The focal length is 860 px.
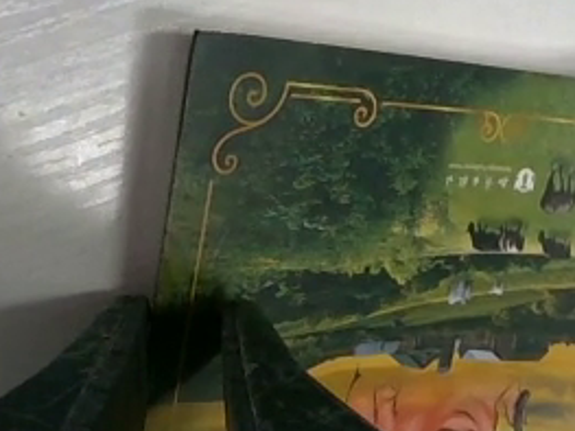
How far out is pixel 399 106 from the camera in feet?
0.51

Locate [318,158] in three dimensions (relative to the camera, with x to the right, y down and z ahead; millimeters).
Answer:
(5, -10, 148)

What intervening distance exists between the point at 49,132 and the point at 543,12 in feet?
0.35

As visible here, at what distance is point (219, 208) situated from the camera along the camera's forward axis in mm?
142

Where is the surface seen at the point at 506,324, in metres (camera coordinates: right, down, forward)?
(0.043, 0.021, 0.171)

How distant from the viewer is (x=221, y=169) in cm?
14.0

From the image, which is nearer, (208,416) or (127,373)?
(127,373)

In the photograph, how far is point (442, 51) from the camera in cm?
16.8

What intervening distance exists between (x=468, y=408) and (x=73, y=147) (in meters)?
0.09

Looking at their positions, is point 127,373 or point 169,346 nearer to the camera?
point 127,373

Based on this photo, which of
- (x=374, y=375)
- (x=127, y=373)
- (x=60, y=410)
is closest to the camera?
(x=60, y=410)

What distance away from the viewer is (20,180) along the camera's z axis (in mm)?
127

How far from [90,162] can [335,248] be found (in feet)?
0.15

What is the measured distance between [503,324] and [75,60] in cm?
9.7

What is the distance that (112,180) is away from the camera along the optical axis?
136 mm

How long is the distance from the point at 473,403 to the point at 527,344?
16mm

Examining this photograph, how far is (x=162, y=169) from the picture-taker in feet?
0.46

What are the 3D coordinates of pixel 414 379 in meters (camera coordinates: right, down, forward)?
(0.024, 0.031, 0.166)

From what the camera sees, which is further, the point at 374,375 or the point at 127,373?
the point at 374,375

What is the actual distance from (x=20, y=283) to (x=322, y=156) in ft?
0.18

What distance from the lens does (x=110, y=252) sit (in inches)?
5.50

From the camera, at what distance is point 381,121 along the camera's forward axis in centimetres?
15.3

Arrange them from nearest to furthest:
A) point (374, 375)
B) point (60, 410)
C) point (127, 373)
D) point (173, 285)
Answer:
point (60, 410), point (127, 373), point (173, 285), point (374, 375)
